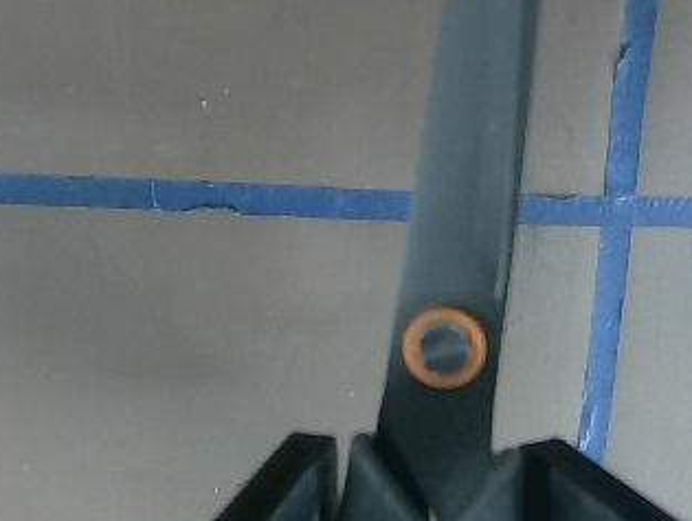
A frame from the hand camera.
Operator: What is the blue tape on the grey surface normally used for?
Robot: Tape like this is normally used for masking or marking out areas on a surface.
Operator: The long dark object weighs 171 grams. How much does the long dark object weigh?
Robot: 171 grams
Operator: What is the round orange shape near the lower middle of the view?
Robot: A ring
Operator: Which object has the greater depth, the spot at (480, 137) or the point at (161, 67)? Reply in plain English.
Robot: The point at (161, 67) is more distant.
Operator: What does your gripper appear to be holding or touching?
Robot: It appears to be holding the end of a long, dark, flat object with an orange ring on it.
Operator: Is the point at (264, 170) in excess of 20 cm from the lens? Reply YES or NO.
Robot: YES.
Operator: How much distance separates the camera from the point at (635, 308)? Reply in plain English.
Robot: About 33.7 cm.
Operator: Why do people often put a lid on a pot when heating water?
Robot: A lid keeps the heat in so the water boils sooner.
